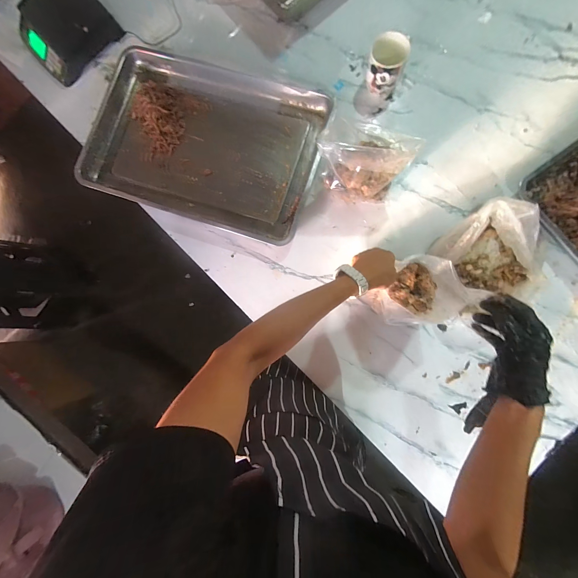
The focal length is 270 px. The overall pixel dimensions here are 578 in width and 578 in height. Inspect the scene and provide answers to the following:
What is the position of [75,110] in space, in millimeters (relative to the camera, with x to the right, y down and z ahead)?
(-591, -494, 741)

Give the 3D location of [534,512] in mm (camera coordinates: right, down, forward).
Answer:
(1141, 1041, 1247)

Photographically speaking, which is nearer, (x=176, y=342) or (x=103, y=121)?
(x=103, y=121)

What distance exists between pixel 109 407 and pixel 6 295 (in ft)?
2.206

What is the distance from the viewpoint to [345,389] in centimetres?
62.4

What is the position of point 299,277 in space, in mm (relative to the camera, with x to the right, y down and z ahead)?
(27, -28, 658)

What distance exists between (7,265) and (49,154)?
27.74 inches

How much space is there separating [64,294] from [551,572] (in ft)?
8.178

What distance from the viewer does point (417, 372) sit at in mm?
616

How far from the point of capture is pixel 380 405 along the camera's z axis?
61.6cm

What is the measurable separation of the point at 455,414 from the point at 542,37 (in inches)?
35.73

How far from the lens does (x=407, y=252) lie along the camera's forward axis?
639mm

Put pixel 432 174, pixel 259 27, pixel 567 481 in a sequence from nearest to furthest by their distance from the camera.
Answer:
pixel 432 174
pixel 259 27
pixel 567 481

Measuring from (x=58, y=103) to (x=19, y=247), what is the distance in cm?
80.3

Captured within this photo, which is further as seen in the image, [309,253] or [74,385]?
[74,385]

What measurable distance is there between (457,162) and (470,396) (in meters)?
0.543

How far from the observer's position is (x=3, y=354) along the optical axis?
3.797 feet

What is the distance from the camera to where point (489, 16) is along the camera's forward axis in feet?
2.129

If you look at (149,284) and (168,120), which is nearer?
(168,120)

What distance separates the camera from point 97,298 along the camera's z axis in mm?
1348

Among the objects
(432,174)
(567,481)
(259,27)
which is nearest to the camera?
(432,174)

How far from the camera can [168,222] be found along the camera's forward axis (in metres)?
0.680

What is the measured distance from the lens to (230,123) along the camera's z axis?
2.263ft
